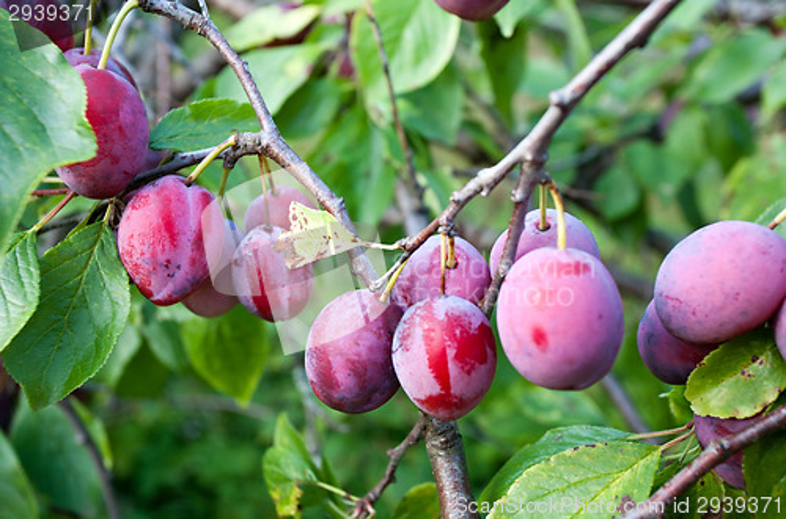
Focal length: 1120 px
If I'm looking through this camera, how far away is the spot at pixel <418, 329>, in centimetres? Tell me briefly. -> The camera is 32.1 cm from the spot at pixel <418, 329>.
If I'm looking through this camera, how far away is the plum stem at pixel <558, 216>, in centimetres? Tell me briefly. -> The camera is 31.1 cm from the plum stem at pixel <558, 216>.
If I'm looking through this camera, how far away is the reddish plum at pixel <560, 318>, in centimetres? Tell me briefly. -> The camera is 30.3 cm from the reddish plum at pixel <560, 318>.
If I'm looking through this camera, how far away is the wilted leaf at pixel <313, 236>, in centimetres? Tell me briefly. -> The camera is 33.6 cm from the wilted leaf at pixel <313, 236>.
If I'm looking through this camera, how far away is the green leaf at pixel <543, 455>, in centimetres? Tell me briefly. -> The camera is 38.9 cm from the green leaf at pixel <543, 455>.
